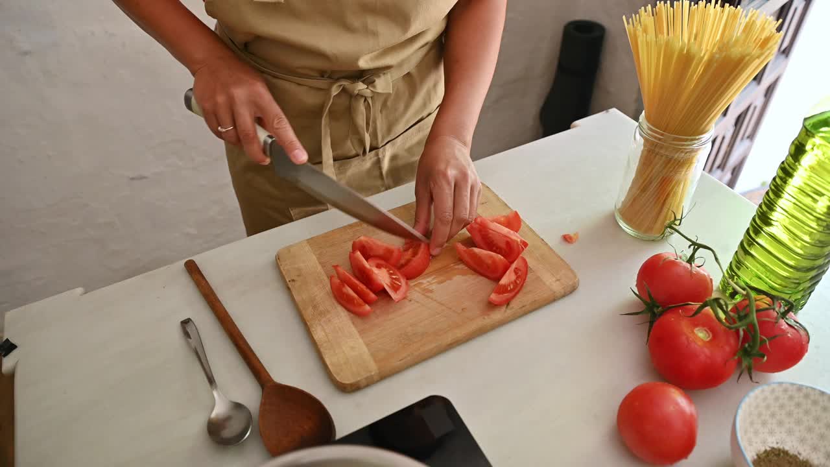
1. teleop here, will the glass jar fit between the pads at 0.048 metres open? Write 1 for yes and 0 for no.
0
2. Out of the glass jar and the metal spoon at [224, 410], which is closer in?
metal spoon
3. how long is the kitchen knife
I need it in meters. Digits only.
0.33
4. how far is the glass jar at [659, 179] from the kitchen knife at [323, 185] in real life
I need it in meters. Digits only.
0.40
